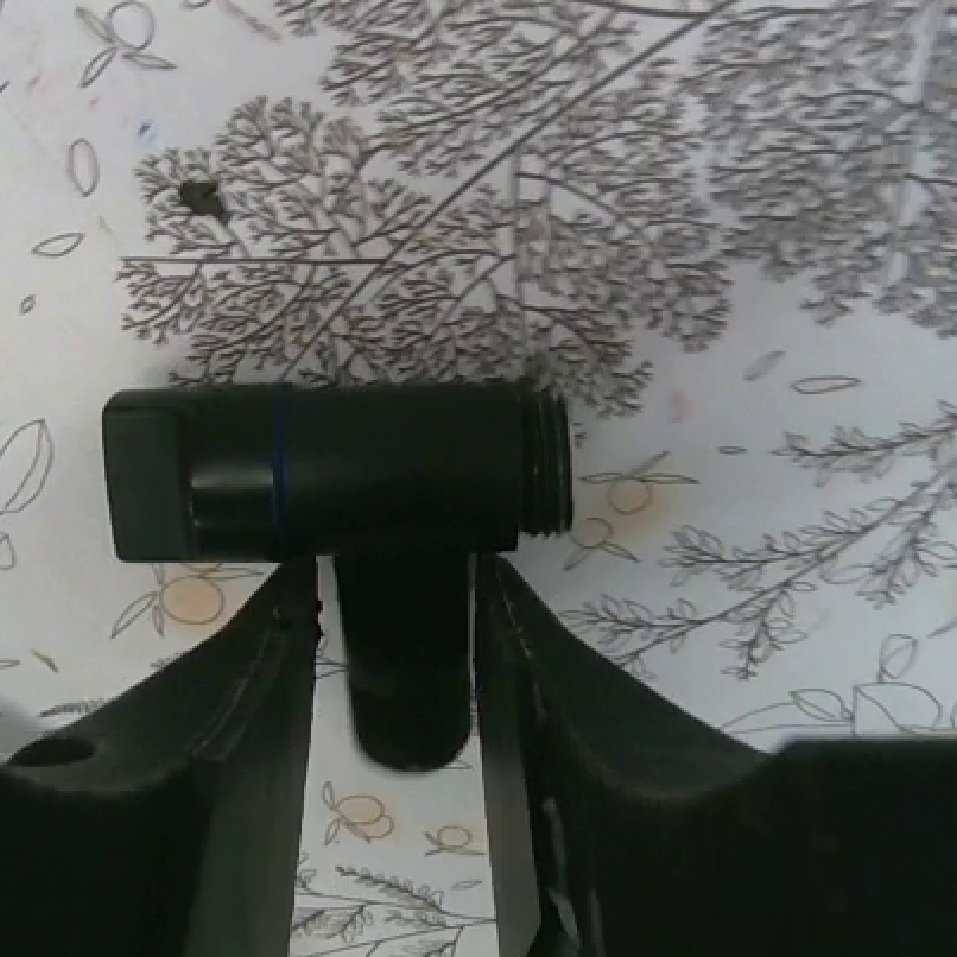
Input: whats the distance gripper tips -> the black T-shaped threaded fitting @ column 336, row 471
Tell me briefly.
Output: Roughly 3.0 centimeters.
